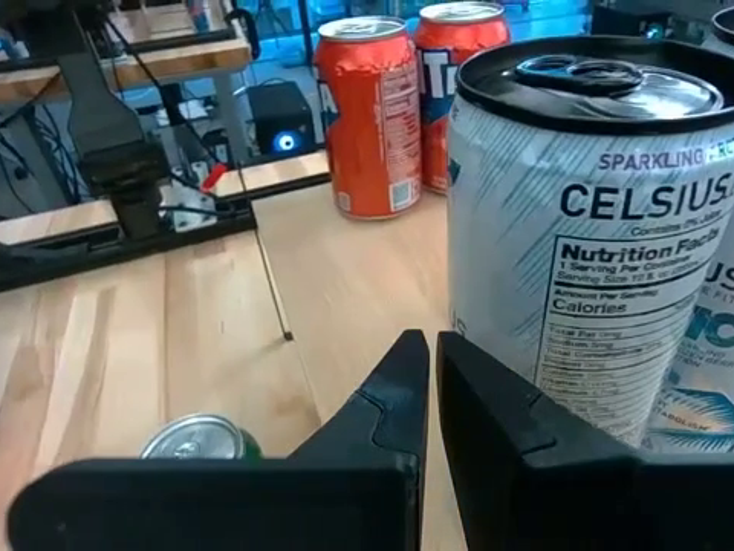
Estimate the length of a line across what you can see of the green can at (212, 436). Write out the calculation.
Physical span ~ 4.7 cm
Endpoints: (156, 436), (251, 436)
Span in the image = 251 - 156 = 95 px
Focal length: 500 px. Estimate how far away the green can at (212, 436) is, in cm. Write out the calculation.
Depth = focal length * physical span / span in the image = 500 * 4.7 / 95 = 24.7 cm
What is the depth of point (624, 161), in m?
0.083
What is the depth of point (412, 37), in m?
0.318
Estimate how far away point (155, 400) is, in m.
0.425
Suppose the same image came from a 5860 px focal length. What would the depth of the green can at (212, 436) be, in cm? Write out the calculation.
Depth = focal length * physical span / span in the image = 5860 * 4.7 / 95 = 289.9 cm
